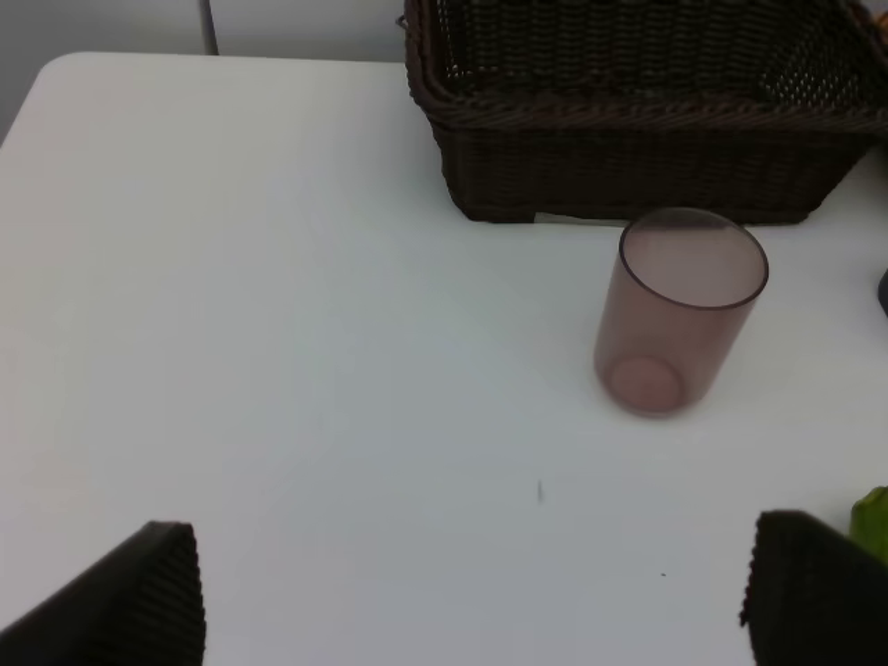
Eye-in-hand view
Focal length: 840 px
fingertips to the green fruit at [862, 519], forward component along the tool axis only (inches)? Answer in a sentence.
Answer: Along the gripper's pointing direction, the green fruit at [862, 519] lies ahead of the fingertips by 8.8in.
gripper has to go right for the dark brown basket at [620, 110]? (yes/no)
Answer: Yes.
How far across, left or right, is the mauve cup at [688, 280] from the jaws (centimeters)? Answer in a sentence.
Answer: The horizontal offset in the image from the tool tip to the mauve cup at [688, 280] is 11.8cm right.
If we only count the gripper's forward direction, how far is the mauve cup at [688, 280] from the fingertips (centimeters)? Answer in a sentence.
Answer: Counting only the direction the gripper points, the mauve cup at [688, 280] is ahead of the jaw tips by 29.9cm.
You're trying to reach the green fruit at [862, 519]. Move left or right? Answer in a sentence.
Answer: The side of the gripper that the green fruit at [862, 519] is on is the right.
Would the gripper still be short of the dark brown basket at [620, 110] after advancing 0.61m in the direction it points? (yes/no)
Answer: No.
